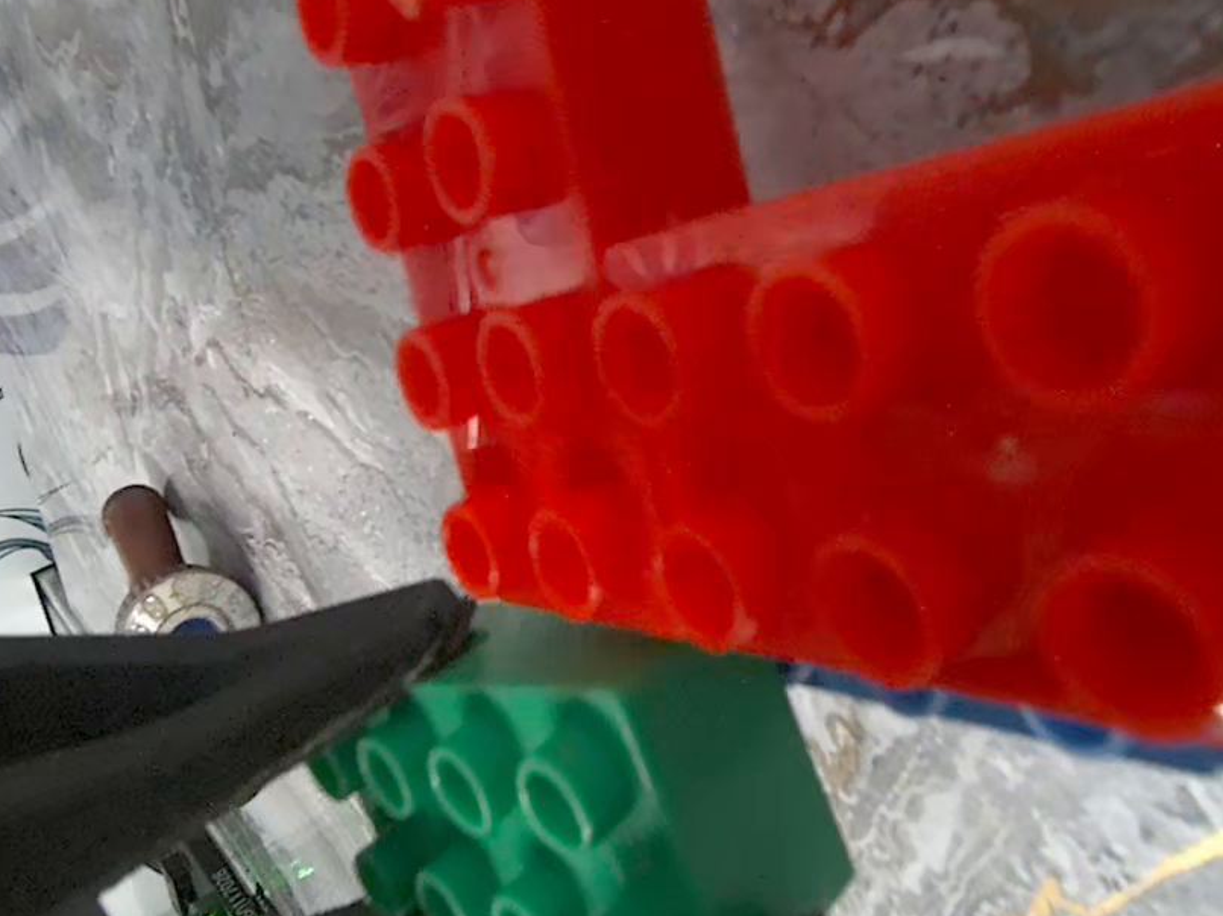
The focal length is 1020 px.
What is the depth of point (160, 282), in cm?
27.6
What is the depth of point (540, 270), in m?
0.088
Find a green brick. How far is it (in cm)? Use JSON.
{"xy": [592, 787], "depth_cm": 9.5}
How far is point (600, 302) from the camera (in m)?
0.083
